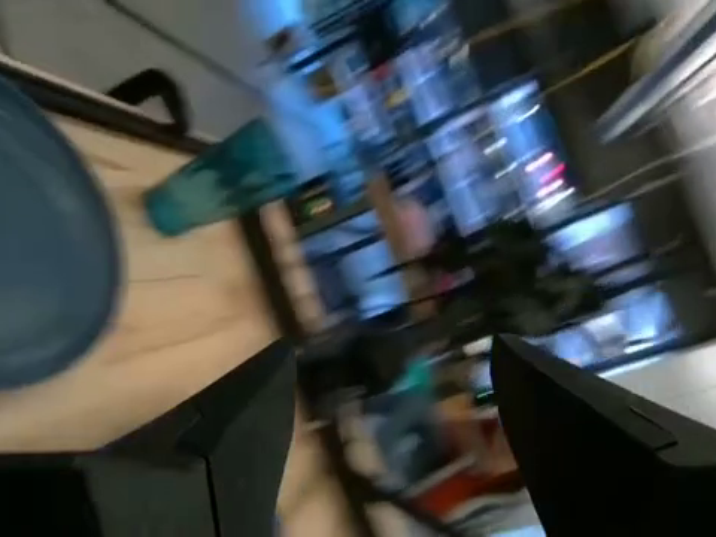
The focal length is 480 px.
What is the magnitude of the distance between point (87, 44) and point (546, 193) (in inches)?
129.59

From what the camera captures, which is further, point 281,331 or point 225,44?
point 225,44

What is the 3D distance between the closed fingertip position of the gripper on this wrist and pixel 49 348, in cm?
34.0

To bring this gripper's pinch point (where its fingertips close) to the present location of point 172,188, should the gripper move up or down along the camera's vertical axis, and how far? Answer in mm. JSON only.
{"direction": "up", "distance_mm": 109}

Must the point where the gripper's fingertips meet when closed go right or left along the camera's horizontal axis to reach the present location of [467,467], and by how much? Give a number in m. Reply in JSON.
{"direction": "right", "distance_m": 0.503}

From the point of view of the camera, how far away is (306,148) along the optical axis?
407.7cm

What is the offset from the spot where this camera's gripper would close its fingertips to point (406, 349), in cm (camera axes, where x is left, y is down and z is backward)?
(-6.1, 9.6, -58.3)

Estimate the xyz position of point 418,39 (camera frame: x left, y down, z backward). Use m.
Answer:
(-0.502, -1.911, -4.046)

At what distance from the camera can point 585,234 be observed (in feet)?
12.640

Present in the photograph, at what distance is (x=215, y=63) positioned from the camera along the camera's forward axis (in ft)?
10.270

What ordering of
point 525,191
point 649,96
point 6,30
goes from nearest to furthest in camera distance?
point 6,30
point 649,96
point 525,191

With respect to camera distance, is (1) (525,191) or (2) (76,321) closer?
(2) (76,321)

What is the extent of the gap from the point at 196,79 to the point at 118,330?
277.4 cm

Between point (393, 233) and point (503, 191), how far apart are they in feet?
7.205

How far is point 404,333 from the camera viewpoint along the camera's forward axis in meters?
0.702

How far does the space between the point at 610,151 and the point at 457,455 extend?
274.8 centimetres

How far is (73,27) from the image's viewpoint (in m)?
1.952

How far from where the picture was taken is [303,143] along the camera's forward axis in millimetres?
4064

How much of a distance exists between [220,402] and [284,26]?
4.677m

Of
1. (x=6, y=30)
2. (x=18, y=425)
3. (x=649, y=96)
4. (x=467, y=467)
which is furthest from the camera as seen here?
(x=649, y=96)

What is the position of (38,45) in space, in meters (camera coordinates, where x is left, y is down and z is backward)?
(1.165, -0.812, -1.722)

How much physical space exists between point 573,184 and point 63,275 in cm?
402.8

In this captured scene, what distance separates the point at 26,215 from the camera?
384 mm

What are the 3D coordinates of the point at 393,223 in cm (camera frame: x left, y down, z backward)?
(-15.2, -19.8, -212.0)

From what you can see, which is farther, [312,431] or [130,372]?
[312,431]

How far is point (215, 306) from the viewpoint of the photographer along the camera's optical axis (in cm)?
59.1

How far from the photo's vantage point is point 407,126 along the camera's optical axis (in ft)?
13.498
